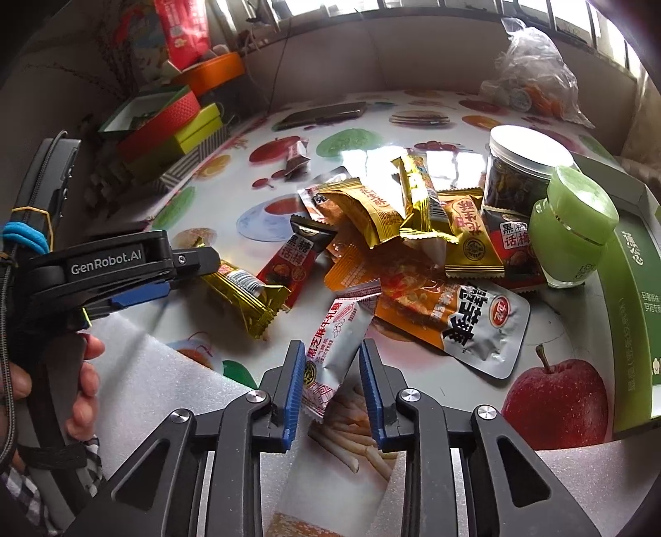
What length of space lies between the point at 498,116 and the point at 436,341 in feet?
1.340

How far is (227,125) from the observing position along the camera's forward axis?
1.745ft

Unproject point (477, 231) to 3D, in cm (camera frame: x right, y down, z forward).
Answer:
(9.1, -3.0, 13.6)

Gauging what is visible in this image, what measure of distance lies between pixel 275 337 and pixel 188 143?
479mm

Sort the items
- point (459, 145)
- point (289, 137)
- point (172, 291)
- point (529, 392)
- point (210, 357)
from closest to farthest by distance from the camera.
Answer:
point (529, 392)
point (210, 357)
point (172, 291)
point (459, 145)
point (289, 137)

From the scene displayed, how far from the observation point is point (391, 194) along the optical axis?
0.206m

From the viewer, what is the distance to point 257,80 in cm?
50.4

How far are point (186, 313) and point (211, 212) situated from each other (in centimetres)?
14.1

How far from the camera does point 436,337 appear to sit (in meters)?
0.124

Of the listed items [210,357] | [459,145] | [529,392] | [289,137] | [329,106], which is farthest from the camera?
[329,106]

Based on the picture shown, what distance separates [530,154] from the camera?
4.39 inches

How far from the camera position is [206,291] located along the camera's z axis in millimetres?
194

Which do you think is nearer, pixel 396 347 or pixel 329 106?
pixel 396 347

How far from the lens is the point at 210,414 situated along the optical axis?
2.80 inches

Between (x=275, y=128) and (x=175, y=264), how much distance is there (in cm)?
40.9

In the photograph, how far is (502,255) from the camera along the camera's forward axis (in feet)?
0.425

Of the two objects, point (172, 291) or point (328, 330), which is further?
point (172, 291)

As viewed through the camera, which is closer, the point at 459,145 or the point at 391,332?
the point at 391,332

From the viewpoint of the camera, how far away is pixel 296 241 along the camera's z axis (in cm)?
16.7

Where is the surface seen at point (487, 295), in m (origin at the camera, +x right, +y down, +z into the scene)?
(0.091, 0.008, 0.126)

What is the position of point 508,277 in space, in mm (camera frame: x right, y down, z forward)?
(109, -2, 126)

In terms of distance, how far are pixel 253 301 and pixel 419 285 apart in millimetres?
99

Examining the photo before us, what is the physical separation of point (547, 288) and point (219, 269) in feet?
0.731
